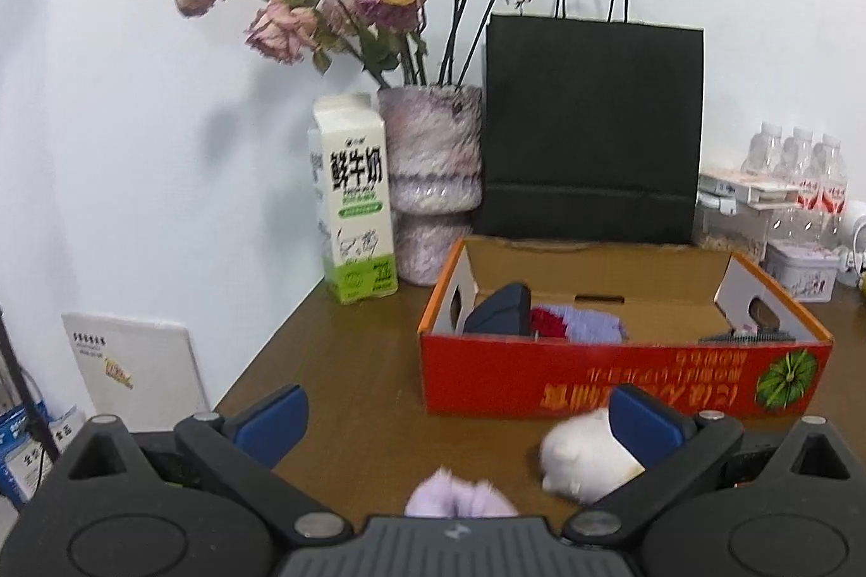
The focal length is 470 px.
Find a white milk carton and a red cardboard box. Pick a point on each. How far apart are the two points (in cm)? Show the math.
White milk carton: pixel (347, 139), depth ≈ 47.7 cm
Red cardboard box: pixel (674, 296), depth ≈ 51.7 cm
Difference across the image ≈ 40.8 cm
Depth difference = 51.7 - 47.7 = 4.0 cm
Total distance = √(difference across the image² + depth difference²) = √(40.8² + 4.0²) = 41.0 cm
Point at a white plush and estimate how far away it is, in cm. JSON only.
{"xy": [582, 459], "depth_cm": 23.9}
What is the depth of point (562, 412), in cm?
33.1
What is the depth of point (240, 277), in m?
0.737
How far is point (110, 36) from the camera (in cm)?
59.5
